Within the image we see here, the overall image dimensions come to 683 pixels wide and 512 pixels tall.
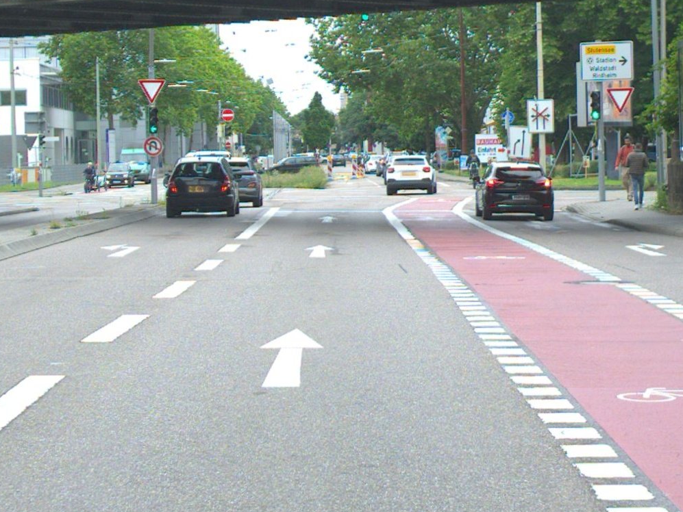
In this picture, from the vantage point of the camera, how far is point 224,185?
194 ft

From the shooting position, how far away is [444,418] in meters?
13.2

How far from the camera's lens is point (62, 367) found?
1632cm

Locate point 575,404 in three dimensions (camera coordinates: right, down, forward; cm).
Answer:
(139, 87, 1391)

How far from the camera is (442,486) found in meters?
10.6

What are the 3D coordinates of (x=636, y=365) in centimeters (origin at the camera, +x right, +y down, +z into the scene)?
(207, 76, 1645)

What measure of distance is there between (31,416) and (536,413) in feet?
9.48

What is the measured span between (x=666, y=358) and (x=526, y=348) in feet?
4.47

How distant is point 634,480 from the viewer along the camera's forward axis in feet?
35.4

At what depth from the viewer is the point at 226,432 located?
41.6 ft

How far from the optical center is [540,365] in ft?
53.9

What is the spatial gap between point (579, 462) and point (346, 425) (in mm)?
1961

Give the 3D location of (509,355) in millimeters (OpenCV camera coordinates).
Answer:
(1231, 727, 17229)

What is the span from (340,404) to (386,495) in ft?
12.0

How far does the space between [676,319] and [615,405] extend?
22.6 feet

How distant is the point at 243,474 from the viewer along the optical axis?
11.0m

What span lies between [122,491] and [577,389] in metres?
5.04

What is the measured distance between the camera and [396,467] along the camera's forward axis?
11.3 meters
